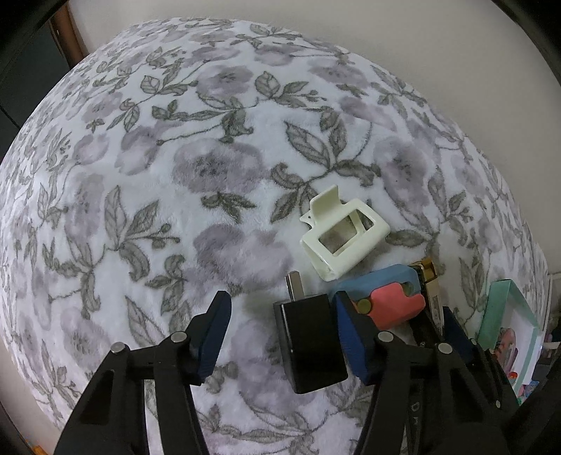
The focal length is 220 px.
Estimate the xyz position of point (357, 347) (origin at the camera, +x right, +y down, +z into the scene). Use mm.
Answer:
(31, 43, 75)

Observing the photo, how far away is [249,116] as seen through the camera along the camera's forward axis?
0.550ft

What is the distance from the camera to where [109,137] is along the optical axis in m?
0.152

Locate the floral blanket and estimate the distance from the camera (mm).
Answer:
[196, 175], 151 mm

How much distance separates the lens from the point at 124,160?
0.484 ft

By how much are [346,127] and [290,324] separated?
0.170m

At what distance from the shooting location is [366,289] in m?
0.127

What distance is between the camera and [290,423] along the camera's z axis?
117 millimetres

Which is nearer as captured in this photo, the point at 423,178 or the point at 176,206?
the point at 176,206

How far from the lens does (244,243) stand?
144mm

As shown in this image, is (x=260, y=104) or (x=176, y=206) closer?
(x=176, y=206)

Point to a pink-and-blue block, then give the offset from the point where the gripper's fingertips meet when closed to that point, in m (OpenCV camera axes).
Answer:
(389, 301), offset (0.073, 0.006, -0.006)

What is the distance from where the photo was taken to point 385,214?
0.522 ft

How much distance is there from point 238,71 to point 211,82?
3.4 centimetres

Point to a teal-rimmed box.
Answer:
[498, 308]

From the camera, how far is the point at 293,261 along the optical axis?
14.4 cm

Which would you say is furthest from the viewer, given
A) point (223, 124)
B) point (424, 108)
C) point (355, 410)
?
point (424, 108)

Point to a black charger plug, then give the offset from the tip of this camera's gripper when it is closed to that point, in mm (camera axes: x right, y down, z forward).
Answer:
(310, 343), offset (16, 16, -34)

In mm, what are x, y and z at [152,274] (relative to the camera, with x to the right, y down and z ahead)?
(-89, 24, 131)

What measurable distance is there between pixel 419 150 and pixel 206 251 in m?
0.217

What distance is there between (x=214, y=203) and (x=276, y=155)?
6.1 cm
